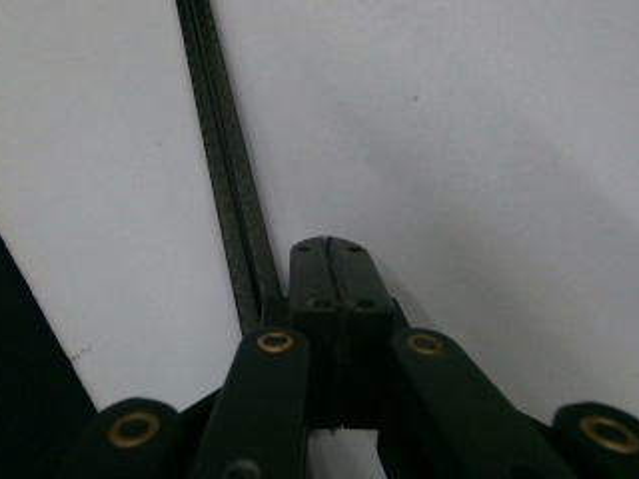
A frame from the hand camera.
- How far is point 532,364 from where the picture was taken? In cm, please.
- It's 10.7 cm away.
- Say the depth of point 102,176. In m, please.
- About 0.121 m from the camera.
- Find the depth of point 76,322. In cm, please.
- It's about 10.8 cm away.
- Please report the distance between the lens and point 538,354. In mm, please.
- I'd estimate 107 mm.
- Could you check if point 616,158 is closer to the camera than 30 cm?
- Yes
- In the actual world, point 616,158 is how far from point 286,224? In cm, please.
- Roughly 9.0 cm.
